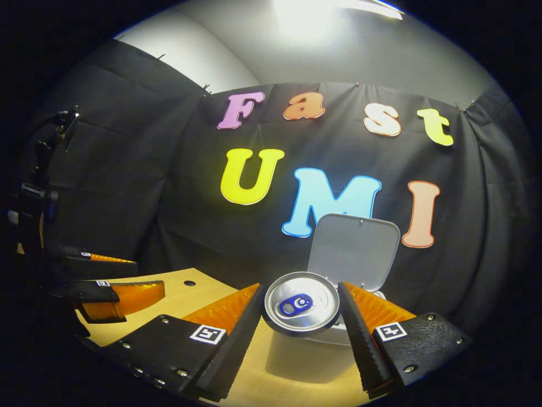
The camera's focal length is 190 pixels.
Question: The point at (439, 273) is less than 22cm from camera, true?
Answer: No

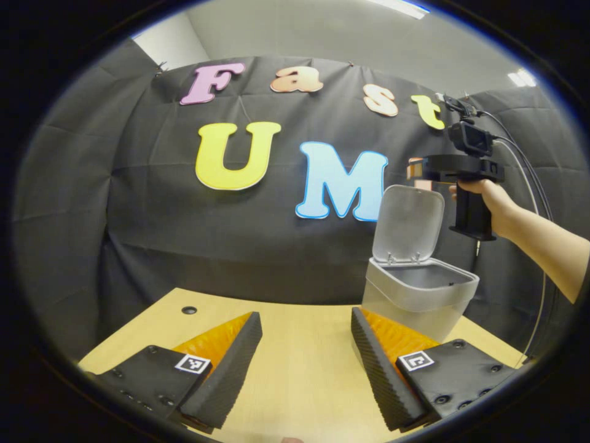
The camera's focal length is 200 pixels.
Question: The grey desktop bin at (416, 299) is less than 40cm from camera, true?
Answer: Yes

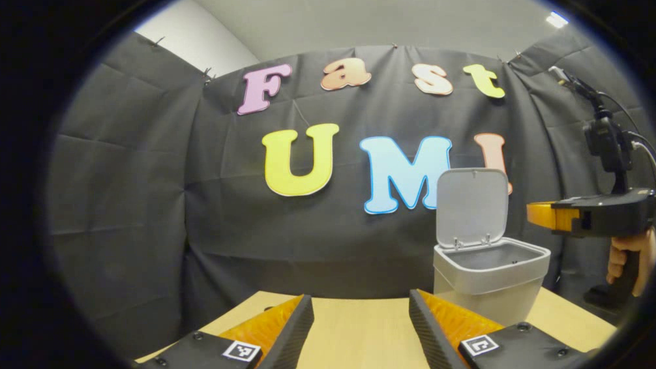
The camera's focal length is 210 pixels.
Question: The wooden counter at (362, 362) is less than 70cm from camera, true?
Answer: Yes

